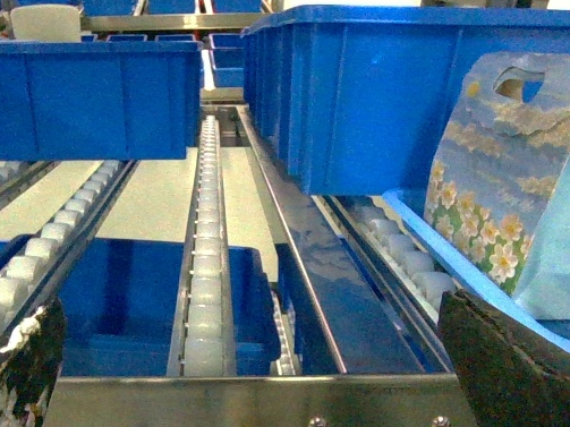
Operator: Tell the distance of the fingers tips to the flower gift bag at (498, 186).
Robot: roughly 30.2cm
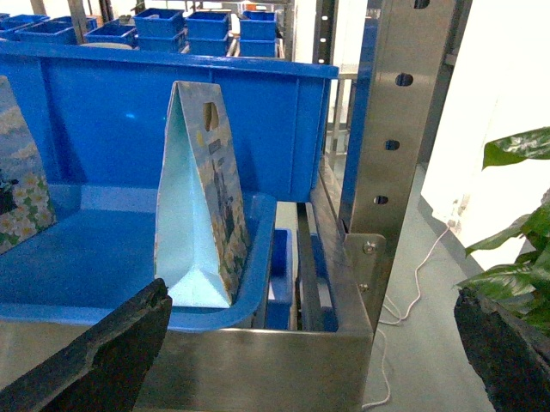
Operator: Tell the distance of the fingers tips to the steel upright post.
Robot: roughly 22.5cm
